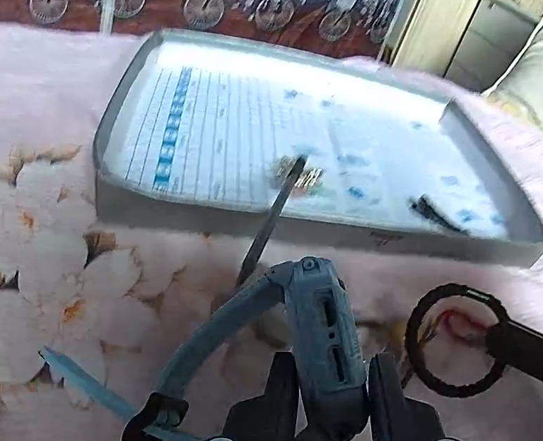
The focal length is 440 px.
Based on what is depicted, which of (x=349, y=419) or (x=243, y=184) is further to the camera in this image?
(x=243, y=184)

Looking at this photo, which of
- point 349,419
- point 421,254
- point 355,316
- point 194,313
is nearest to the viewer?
point 349,419

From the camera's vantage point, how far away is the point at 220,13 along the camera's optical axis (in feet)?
3.116

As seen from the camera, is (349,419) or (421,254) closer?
(349,419)

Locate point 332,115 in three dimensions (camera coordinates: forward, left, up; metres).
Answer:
(0.417, -0.058, 0.104)

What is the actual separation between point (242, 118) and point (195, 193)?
10.7 centimetres

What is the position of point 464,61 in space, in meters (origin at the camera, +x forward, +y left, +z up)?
(1.229, -0.599, 0.525)

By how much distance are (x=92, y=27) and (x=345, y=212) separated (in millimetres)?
870

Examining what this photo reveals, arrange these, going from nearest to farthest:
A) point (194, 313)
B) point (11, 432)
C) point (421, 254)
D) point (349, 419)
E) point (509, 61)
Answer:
point (349, 419) → point (11, 432) → point (194, 313) → point (421, 254) → point (509, 61)

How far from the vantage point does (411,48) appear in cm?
124.3

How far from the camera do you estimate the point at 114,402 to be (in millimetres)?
164

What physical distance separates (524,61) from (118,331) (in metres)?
1.003

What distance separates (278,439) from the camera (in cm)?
8.0

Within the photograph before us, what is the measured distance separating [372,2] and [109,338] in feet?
3.727

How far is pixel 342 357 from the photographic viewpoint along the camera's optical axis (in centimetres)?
10.3

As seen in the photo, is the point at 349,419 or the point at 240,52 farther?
the point at 240,52

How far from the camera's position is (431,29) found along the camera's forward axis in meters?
1.201

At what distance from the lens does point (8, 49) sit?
368 mm

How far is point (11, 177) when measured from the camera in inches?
9.80

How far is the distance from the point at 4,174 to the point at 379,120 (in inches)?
14.01

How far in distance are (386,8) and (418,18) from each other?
14.0 cm

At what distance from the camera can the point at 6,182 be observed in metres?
0.244

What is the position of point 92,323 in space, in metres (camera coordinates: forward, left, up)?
(0.197, 0.089, -0.048)
